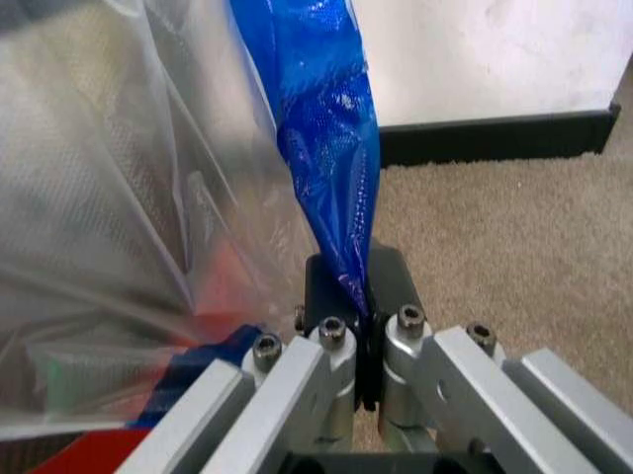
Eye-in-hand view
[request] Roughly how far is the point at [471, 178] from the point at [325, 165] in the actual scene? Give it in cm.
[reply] 42
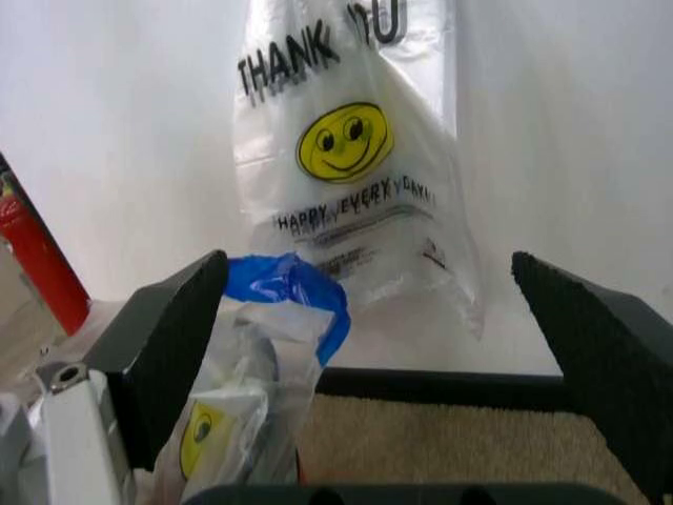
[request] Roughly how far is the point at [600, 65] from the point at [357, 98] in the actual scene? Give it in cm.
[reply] 21
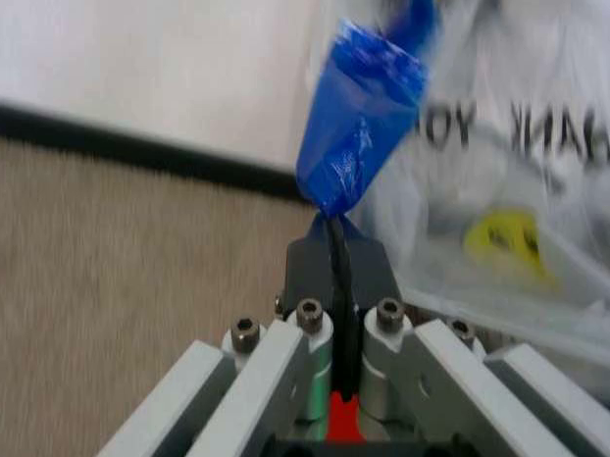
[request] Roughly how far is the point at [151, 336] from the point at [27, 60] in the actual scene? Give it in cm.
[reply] 31
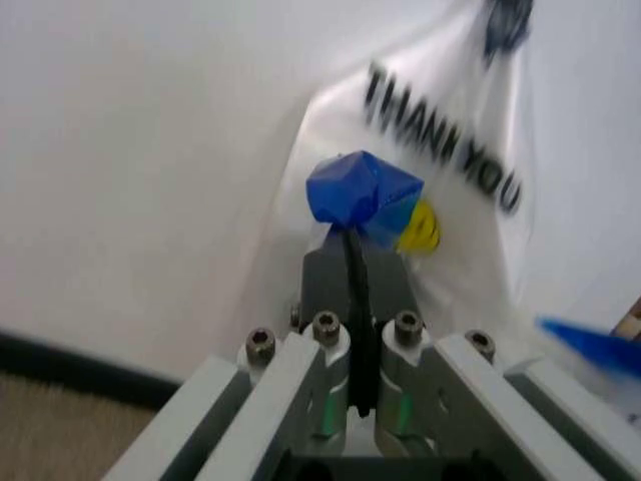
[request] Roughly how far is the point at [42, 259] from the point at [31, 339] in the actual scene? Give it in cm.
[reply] 10
